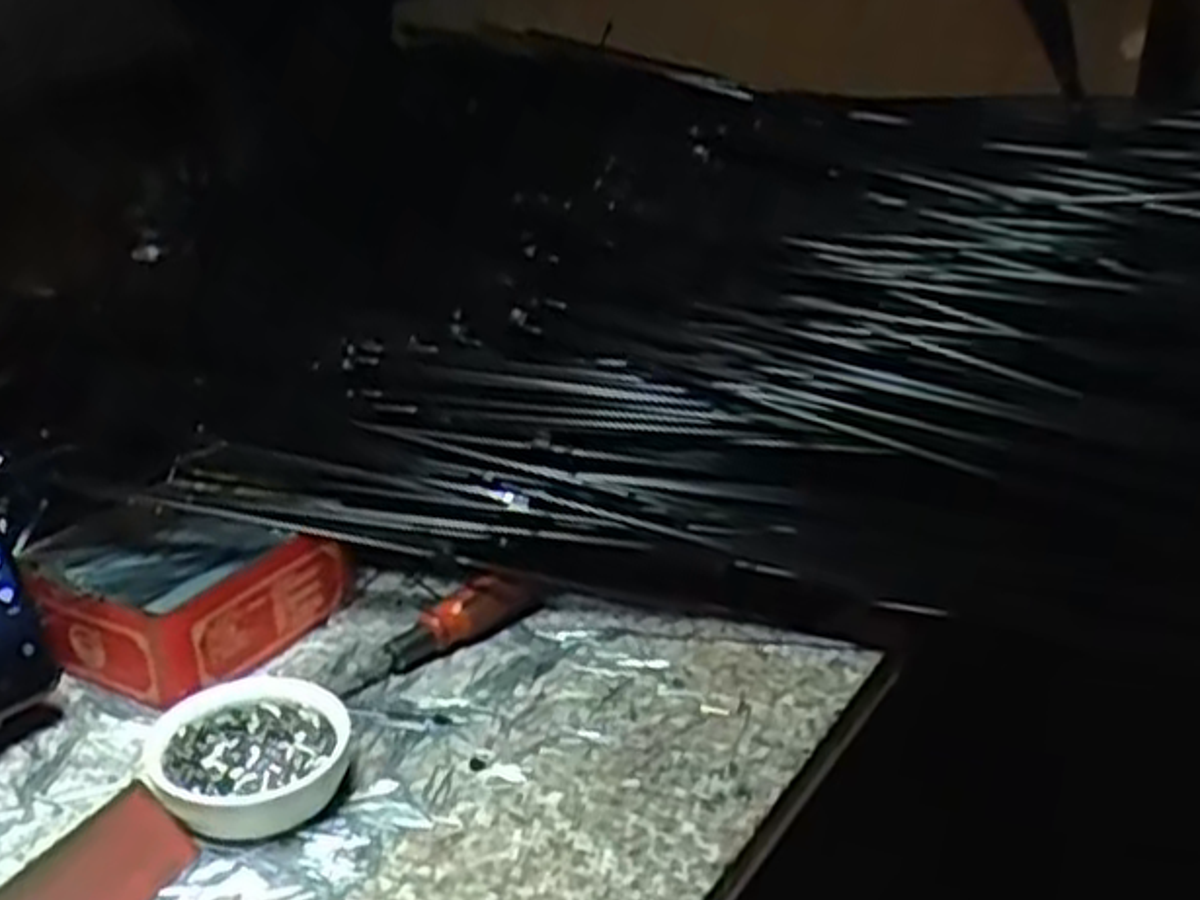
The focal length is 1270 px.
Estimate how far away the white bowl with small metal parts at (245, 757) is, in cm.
46.6
